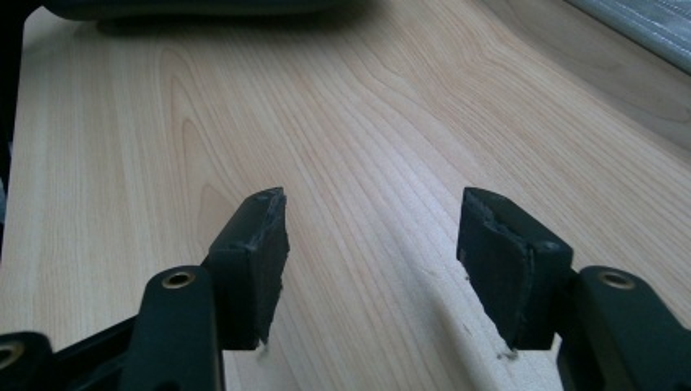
**What distance separates the spot at 550,180 from the camera (mm)? Answer in JSON.**
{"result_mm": 161}

**Which would the camera see as farther away: the spot at 320,321 or the spot at 110,23? Answer in JSON.**
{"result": "spot at 110,23"}

**Quick one: depth of the spot at 574,320 (mm)? Answer in JSON.**
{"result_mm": 68}

**Work out whether the spot at 35,28 or the spot at 499,80 is the more distant one. Answer in JSON.**
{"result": "spot at 35,28"}

**Quick one: depth of the spot at 673,98 (mm)? Answer in JSON.**
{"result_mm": 169}

**how far away is the spot at 110,23 from the spot at 320,321
Answer in mm. Answer in JSON.**
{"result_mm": 330}

**Give the 3D distance separating the spot at 673,98 and the spot at 35,28. Answer in mm. Answer in JSON.**
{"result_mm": 497}

